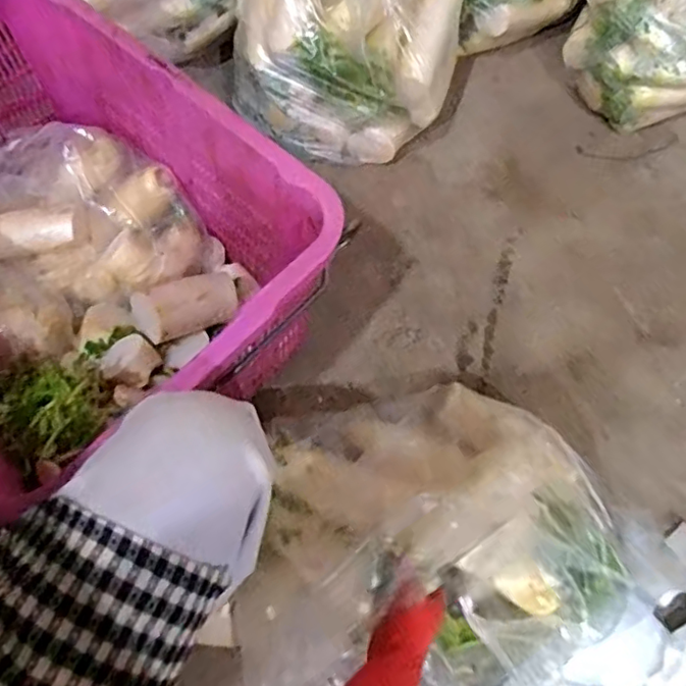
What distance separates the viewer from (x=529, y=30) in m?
1.164

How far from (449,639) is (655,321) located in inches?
24.30

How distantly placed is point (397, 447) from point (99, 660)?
0.471 meters

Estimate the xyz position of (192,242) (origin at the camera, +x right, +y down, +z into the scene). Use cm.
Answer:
(-23.3, -15.8, 88.5)

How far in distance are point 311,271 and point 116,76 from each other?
0.502 meters

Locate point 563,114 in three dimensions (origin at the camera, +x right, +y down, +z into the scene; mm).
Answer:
(452, -472, 1156)

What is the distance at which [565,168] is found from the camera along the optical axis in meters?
1.123

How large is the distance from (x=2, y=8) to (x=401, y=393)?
80.4cm

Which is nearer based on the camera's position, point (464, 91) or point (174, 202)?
point (174, 202)

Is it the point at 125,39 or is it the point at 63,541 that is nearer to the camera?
the point at 63,541

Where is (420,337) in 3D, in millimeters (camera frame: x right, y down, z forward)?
(128, -14, 979)

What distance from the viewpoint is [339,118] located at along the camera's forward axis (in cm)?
97.4

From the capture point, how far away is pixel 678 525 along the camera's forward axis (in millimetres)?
849

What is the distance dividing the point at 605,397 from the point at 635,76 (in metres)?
0.592

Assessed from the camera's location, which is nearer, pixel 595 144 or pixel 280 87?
pixel 280 87

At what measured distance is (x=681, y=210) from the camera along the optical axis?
1.101m

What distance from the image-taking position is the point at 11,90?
34.48 inches

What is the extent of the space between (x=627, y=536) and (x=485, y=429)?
0.767 feet

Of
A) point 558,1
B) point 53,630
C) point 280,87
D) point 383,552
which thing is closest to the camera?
point 53,630

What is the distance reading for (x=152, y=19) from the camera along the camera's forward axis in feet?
3.326

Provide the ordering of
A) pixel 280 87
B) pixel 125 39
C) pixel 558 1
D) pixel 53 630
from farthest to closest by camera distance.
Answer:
pixel 558 1 → pixel 280 87 → pixel 125 39 → pixel 53 630

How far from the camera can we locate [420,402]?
2.987 ft

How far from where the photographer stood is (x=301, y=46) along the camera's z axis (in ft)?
2.851
